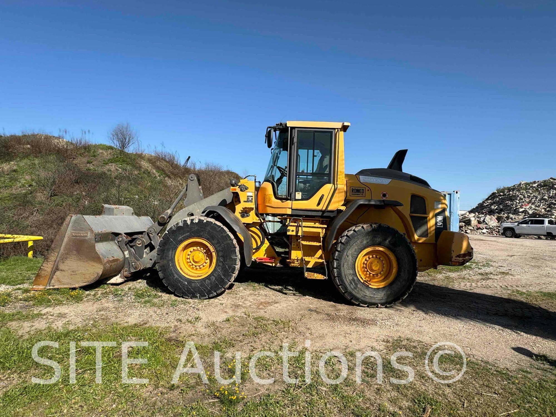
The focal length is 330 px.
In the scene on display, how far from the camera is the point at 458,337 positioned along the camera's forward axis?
4.01m

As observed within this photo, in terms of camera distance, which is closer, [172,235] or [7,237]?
[172,235]

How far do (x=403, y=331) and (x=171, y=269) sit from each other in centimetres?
352

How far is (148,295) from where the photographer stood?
5207mm

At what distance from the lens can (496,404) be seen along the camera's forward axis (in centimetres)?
266

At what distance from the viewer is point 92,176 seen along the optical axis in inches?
550

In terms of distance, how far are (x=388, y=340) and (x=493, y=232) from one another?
2760cm

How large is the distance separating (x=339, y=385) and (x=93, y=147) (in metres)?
18.5

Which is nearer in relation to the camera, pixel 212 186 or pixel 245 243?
pixel 245 243

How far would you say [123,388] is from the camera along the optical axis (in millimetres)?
2668

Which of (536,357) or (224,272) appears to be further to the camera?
(224,272)

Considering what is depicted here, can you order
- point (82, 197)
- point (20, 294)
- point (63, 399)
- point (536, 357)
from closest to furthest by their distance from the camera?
point (63, 399)
point (536, 357)
point (20, 294)
point (82, 197)

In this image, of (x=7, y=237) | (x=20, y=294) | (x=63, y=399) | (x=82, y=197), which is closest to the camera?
(x=63, y=399)

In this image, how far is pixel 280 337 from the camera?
12.5ft

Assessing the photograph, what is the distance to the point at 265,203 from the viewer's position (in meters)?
5.66

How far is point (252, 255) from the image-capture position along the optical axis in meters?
5.59

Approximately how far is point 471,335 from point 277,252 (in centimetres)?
320

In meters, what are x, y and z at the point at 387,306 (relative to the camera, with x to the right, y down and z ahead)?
(1.70, 1.52, 5.08)

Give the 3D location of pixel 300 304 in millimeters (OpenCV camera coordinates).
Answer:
(349, 1500, 5102)

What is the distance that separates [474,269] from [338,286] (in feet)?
19.3

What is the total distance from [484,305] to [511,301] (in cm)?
74

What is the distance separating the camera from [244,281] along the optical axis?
646 centimetres

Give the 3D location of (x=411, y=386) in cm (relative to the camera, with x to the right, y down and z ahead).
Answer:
(117, 156, 286)
